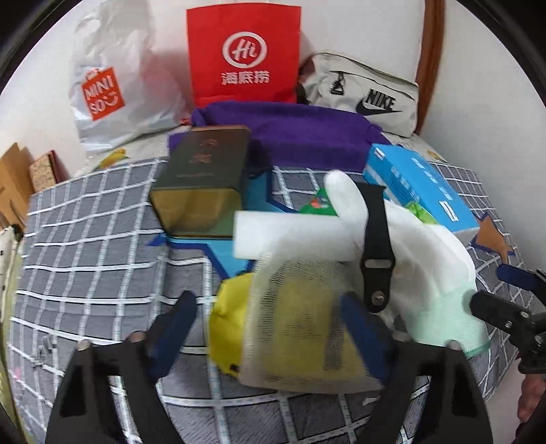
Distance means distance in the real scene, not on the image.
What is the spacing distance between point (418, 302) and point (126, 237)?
0.904 feet

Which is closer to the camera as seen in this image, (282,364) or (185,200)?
(282,364)

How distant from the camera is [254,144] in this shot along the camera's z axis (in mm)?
241

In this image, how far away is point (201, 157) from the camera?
0.169 m

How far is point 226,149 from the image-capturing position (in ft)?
0.586

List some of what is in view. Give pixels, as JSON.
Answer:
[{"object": "mesh pouch", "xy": [304, 321]}]

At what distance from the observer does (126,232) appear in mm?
188

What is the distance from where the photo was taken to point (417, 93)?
0.379 meters

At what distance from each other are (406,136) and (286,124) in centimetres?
35.2

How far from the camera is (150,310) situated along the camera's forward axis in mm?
134

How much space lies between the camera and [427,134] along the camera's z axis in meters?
0.540

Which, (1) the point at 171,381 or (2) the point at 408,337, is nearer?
(2) the point at 408,337

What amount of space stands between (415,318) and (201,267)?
0.181 metres

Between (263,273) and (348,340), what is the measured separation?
0.070 meters

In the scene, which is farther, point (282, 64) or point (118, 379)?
point (282, 64)

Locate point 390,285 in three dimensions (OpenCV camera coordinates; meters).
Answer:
(0.085, 0.033, 0.127)

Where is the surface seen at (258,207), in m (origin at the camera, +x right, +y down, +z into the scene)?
(-0.012, -0.032, 0.219)

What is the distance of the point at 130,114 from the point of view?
274 millimetres
